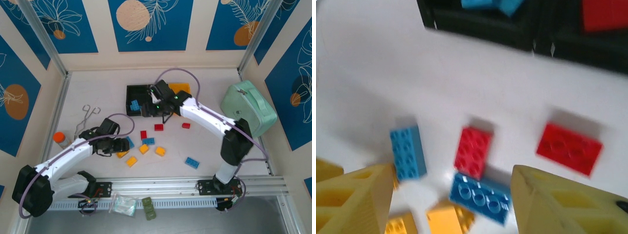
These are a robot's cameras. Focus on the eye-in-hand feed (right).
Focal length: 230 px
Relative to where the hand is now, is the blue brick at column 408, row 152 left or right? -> That's left.
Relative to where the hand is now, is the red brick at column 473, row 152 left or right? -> That's right.
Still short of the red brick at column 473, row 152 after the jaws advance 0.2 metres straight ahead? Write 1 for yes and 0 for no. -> 0
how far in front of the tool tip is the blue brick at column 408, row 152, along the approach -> That'd be 0.147 metres.
